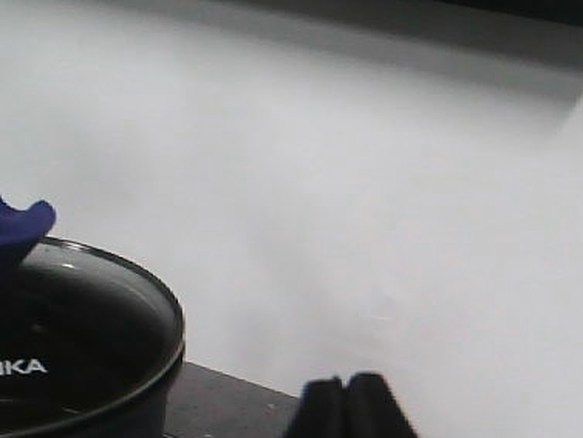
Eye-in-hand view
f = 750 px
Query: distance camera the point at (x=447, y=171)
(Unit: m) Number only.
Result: 0.495
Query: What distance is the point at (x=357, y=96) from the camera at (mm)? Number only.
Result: 506
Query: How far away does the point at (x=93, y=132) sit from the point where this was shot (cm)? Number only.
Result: 59.1
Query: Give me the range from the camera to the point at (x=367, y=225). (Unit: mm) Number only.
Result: 526
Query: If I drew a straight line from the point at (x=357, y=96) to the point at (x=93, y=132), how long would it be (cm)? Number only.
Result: 21.2
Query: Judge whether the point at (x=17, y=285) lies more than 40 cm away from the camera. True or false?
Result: false
